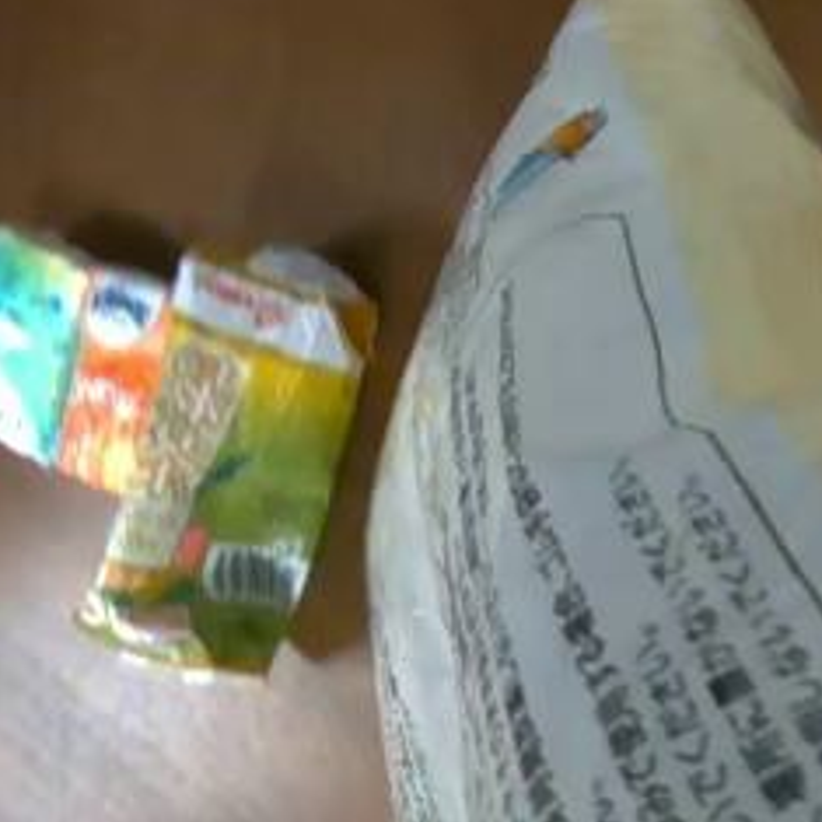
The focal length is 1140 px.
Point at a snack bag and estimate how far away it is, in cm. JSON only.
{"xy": [208, 561], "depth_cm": 35.1}
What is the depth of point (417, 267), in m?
0.360
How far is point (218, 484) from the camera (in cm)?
34.2
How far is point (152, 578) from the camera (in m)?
0.340
